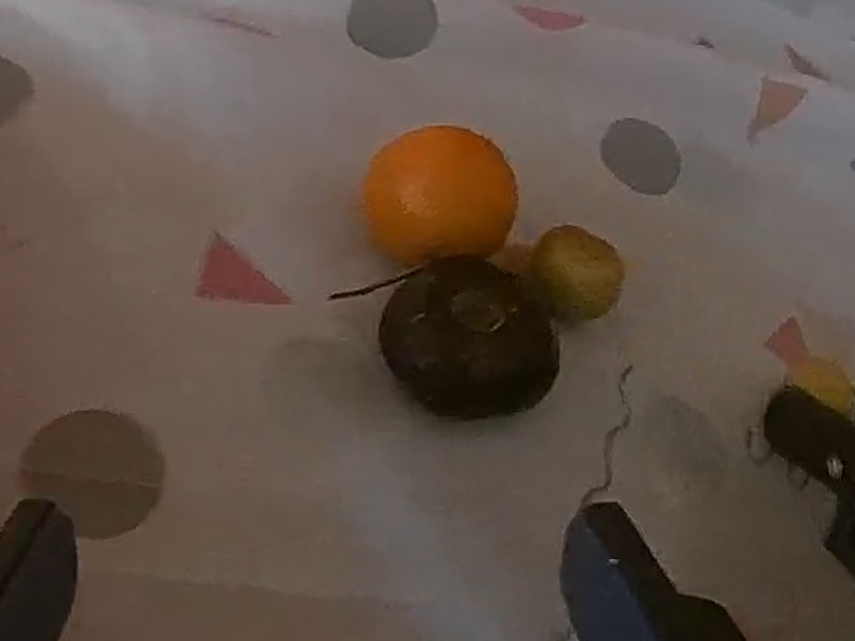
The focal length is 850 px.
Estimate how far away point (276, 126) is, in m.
0.244
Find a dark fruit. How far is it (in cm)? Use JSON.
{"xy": [468, 340], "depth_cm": 19.4}
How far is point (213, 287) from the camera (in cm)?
20.6
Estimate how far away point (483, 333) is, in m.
0.195
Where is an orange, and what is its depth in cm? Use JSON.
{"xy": [437, 189], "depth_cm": 20.7}
